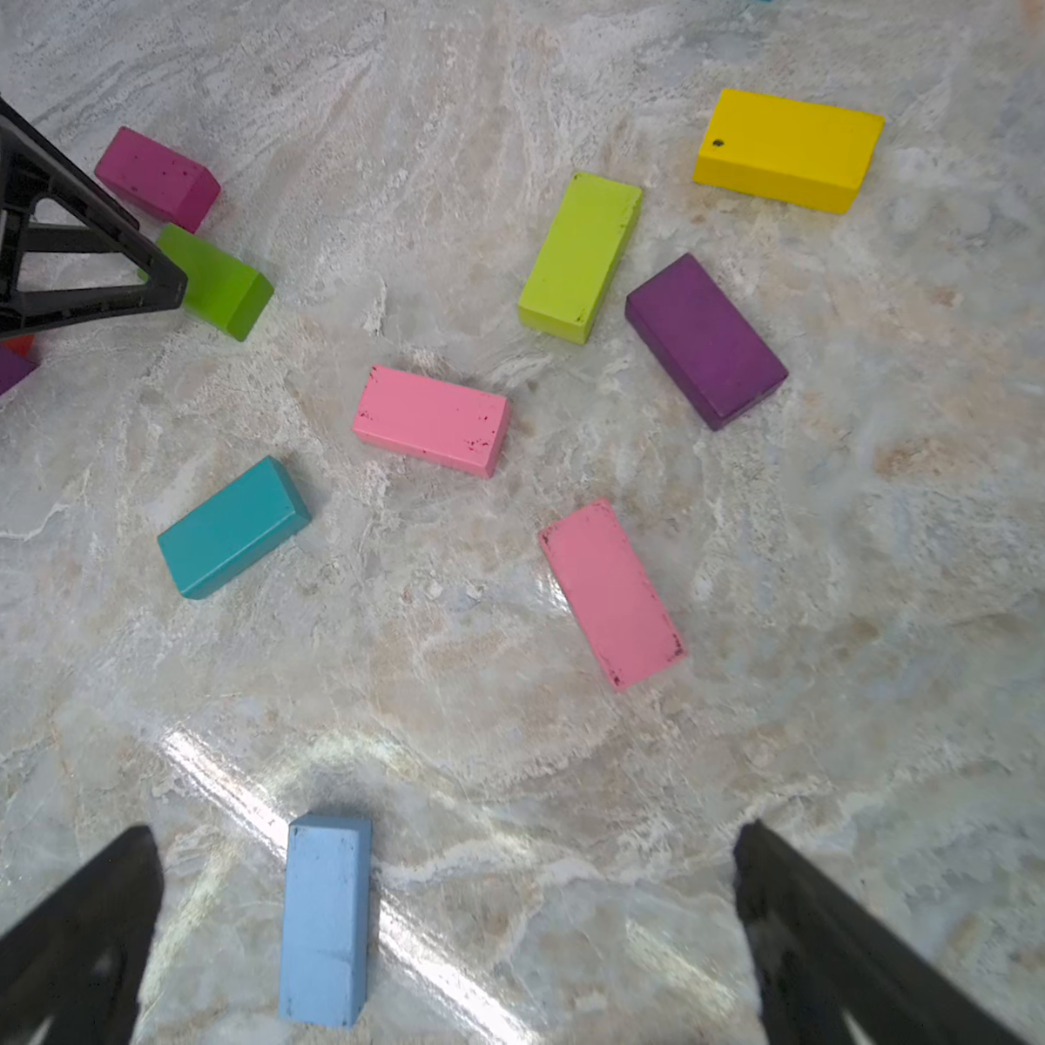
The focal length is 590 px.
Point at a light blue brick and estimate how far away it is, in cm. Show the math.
Pixel: (326, 919)
Endpoints: (283, 919), (371, 923)
Span in the image = sqrt((371 - 283)^2 + (923 - 919)^2) = 88 px
Actual span ≈ 3.2 cm
Distance from the camera = focal length * actual span / span in the image = 590 * 3.2 / 88 = 21.5 cm
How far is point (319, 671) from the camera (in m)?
0.243
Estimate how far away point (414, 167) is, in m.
0.278
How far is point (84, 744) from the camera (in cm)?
25.8
